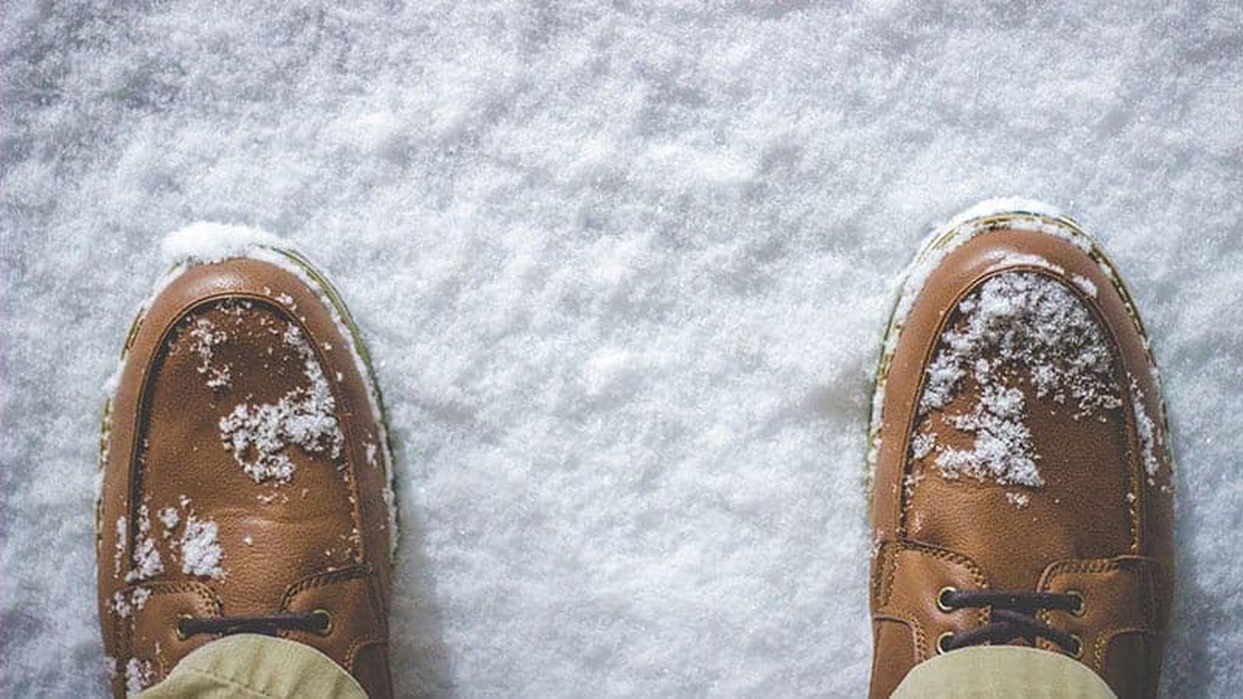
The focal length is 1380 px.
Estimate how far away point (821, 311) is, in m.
0.528
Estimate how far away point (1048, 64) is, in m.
0.526
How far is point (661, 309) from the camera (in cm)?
52.9
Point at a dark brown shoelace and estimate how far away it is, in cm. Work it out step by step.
Pixel: (255, 623)
Opposite edges: (177, 626), (331, 622)
Apparent size = √((331 − 177)² + (626 − 622)²) = 154 px
True size ≈ 5.5 cm
Distance from the camera = focal length × true size ÷ apparent size = 1380 × 5.5 ÷ 154 = 49.3 cm
